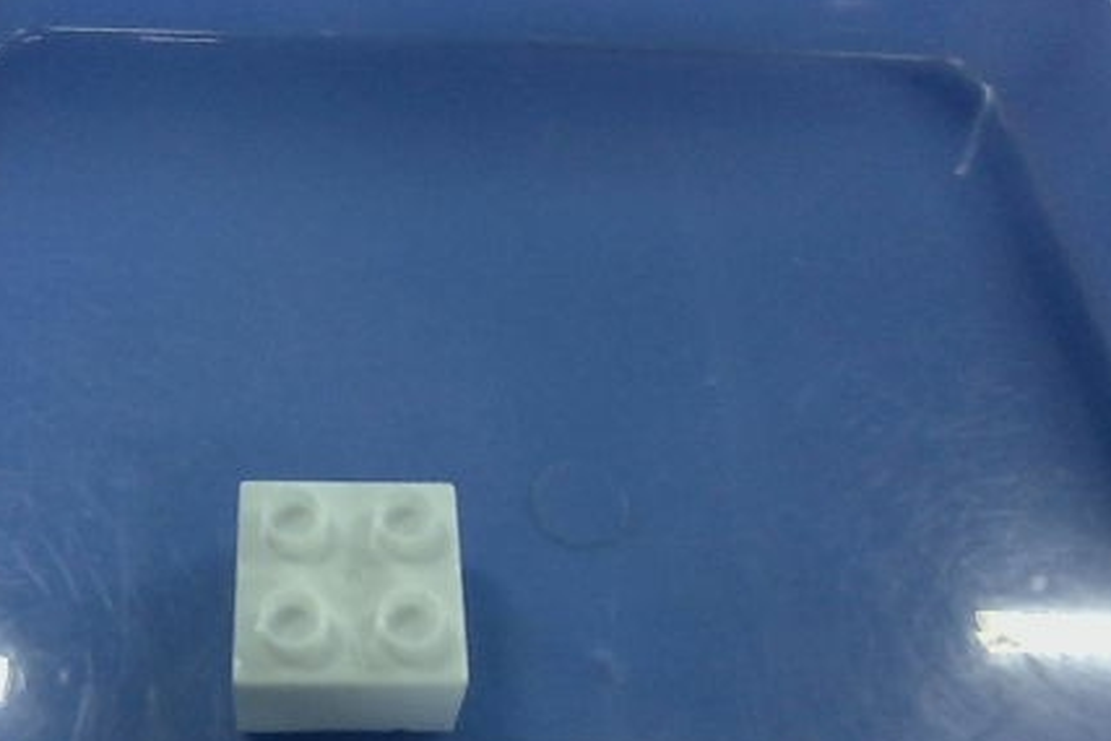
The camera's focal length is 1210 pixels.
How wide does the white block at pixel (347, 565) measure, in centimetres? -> 3.2 cm
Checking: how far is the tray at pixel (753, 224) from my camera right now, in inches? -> 9.4 in
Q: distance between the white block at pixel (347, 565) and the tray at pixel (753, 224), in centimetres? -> 12.0 cm
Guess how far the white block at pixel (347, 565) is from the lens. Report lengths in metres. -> 0.172 m
